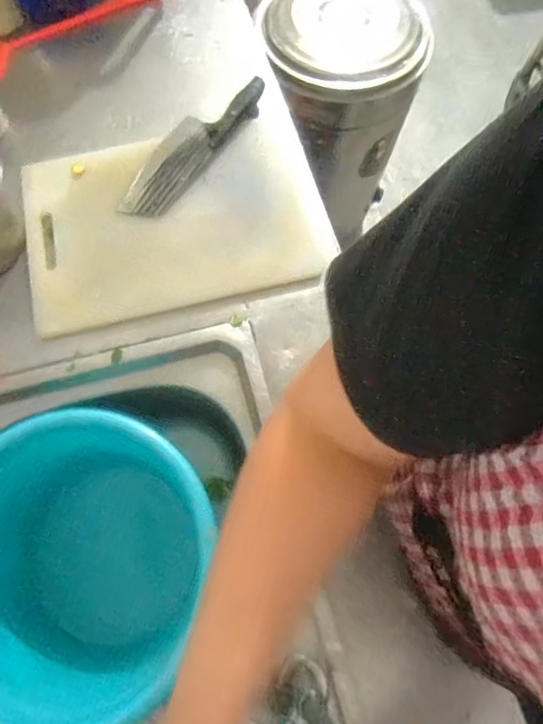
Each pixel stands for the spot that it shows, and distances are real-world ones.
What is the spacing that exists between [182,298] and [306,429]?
1.167 feet

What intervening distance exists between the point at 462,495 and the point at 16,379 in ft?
1.72

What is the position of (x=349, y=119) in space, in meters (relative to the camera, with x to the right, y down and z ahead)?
(0.166, -0.533, 1.050)

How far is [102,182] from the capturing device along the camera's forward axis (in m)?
0.67

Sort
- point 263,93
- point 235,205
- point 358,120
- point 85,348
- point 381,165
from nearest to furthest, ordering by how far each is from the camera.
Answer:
point 85,348 < point 235,205 < point 263,93 < point 358,120 < point 381,165

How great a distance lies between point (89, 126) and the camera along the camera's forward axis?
0.71 metres

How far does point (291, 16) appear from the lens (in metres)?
0.98

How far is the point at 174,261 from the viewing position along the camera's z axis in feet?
2.08

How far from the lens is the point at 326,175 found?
3.895ft

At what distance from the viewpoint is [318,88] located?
98.0 centimetres

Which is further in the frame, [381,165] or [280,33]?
[381,165]

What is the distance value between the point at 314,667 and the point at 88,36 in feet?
3.22

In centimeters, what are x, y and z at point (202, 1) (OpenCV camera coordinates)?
(-12.6, -65.3, 82.5)

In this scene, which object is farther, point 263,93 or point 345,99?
point 345,99

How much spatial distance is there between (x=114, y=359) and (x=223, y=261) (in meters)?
0.19

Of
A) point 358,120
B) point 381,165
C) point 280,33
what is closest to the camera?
point 280,33

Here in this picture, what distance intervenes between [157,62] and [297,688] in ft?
2.82

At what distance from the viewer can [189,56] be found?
777mm

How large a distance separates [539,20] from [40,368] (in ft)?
7.79

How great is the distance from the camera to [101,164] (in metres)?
0.68

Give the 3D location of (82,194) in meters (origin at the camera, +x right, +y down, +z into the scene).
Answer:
(-0.272, -0.242, 0.666)

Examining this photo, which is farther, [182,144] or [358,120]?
[358,120]

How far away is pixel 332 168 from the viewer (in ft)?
3.85
